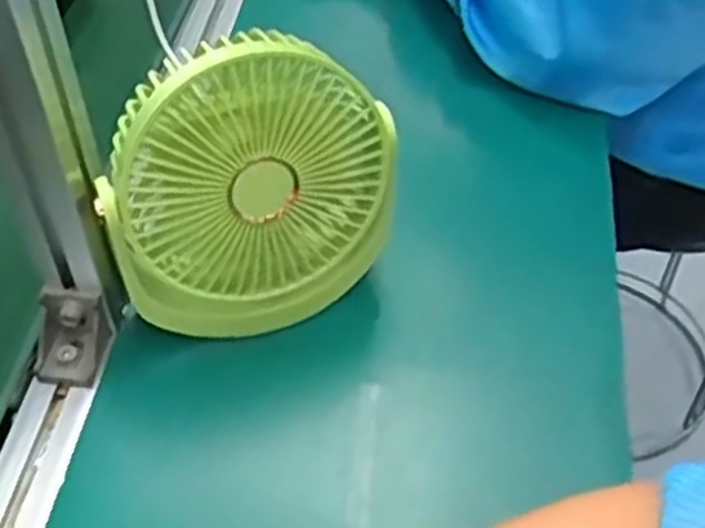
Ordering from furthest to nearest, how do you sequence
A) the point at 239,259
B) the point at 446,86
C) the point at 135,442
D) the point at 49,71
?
the point at 446,86 > the point at 135,442 > the point at 239,259 > the point at 49,71

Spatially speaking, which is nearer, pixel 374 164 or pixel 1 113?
pixel 1 113

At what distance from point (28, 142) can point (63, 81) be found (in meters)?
0.034

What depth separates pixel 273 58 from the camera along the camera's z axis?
1.458 ft

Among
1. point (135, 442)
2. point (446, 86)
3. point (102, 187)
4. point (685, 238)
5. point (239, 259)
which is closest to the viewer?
point (102, 187)

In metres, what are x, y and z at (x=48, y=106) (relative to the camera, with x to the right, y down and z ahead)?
(-0.143, -0.074, 0.423)

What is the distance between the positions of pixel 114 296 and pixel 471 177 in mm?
303

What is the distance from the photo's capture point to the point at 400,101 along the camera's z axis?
2.418ft

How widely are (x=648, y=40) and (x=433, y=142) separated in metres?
0.170

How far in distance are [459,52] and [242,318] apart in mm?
299

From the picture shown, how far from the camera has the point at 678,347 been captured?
1592 mm

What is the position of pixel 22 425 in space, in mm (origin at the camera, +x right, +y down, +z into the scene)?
(-190, 93, 513)

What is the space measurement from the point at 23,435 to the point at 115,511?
0.094 meters

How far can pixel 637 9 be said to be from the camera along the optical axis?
63.1cm

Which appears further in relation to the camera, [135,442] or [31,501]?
[135,442]

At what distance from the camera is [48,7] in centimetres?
41.1

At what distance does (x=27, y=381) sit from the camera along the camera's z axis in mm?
537

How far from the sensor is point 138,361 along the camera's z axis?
55.6 centimetres

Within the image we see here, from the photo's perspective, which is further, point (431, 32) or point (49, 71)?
point (431, 32)

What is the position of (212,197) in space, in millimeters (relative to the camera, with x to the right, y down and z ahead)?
(-74, -35, 473)

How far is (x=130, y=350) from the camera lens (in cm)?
55.5

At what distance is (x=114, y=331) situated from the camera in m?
0.547

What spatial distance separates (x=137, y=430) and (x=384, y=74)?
356mm
